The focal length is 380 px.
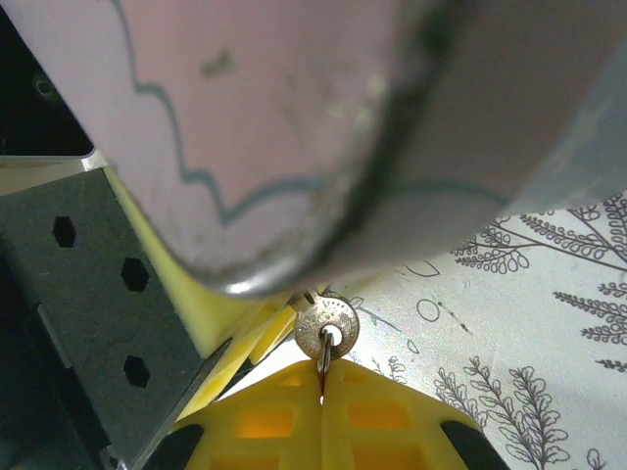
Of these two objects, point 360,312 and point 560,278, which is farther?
point 360,312

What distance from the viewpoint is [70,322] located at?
6.9 centimetres

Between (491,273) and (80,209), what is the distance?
82 mm

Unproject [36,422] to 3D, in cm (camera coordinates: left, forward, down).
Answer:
(5.8, 7.9, 3.9)

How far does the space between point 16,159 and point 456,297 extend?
0.124 metres

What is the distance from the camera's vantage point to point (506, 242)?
0.265 feet

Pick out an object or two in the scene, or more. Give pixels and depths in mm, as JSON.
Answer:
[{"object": "key", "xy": [327, 323], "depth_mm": 91}]

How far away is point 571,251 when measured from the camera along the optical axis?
0.072m

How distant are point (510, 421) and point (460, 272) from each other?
34mm

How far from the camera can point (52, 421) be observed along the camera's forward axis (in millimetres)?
80

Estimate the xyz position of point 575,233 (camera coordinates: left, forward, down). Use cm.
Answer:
(-4.9, 7.1, 0.0)

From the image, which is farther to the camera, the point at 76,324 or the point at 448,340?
the point at 448,340

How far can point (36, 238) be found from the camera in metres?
0.068

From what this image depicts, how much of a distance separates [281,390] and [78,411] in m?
0.042

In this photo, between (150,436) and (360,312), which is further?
(360,312)

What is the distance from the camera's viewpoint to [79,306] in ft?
0.221

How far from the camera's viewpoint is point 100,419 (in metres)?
0.069

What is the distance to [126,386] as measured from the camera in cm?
6.6
